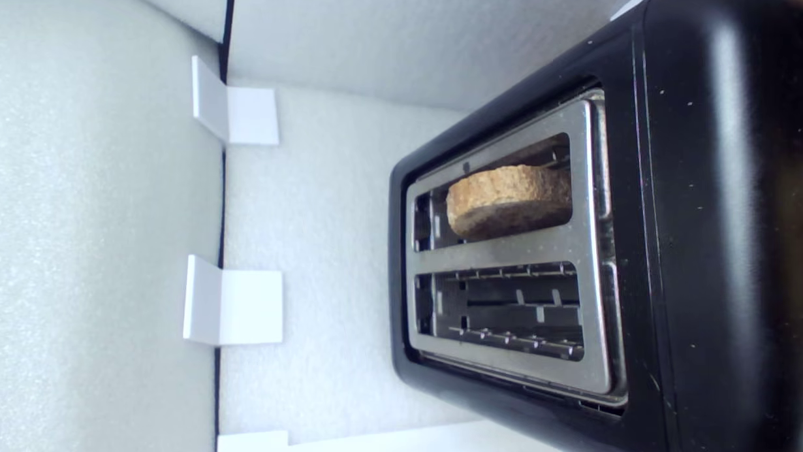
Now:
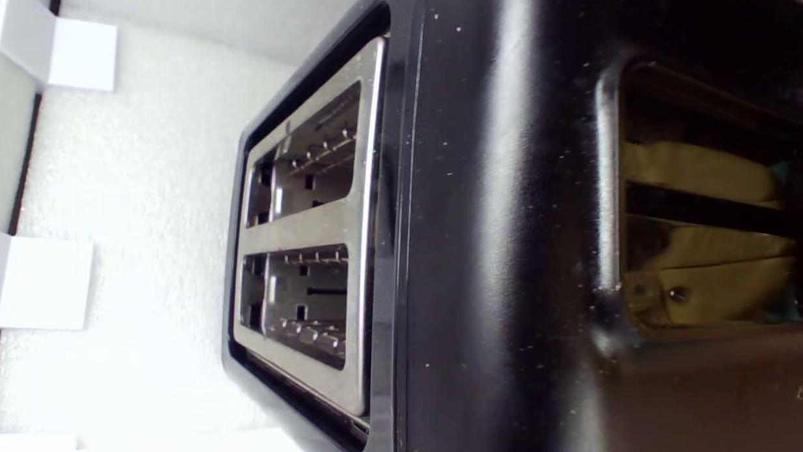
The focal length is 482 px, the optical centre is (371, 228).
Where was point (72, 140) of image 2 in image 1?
[254, 188]
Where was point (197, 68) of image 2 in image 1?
[338, 117]
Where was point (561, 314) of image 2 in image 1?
[802, 300]
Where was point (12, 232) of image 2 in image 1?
[221, 266]
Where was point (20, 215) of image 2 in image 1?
[225, 252]
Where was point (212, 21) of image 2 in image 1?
[350, 76]
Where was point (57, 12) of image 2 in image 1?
[225, 82]
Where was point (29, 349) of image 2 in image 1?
[244, 362]
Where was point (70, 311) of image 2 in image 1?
[272, 329]
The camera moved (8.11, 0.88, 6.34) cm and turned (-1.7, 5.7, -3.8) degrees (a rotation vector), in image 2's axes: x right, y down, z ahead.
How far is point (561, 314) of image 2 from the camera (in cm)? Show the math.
In image 1: (802, 300)
Lens distortion: small
Without the rotation = (802, 300) rotated by (1.7, -5.7, 3.8) degrees = (716, 305)
Disparity in x = 716 - 561 = 155 px
Pixels from centre = 716 - 371 = 345 px
Depth = (focal length * move right - pixels from centre * move ahead) / disparity = (482 * 8.11 - 345 * 6.34) / 155 = (3909.02 - 2187.3) / 155 = 1721.72 / 155 = 11.1 cm
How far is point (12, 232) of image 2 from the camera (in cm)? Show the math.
In image 1: (221, 266)
Lens distortion: small
Without the rotation = (221, 266) rotated by (1.7, -5.7, 3.8) degrees = (165, 241)
Disparity in x = 165 - 12 = 153 px
Pixels from centre = 165 - 371 = -206 px
Depth = (focal length * move right - pixels from centre * move ahead) / disparity = (482 * 8.11 - (-206) * 6.34) / 153 = (3909.02 - (-1306.04)) / 153 = 5215.06 / 153 = 34.1 cm
